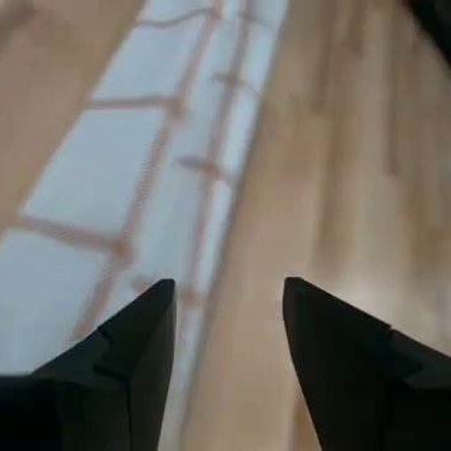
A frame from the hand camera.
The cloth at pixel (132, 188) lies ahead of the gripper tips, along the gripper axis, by 0.09 m.
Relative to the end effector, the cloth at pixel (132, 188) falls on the left.
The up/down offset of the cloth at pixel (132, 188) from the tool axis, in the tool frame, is 0.01 m up.
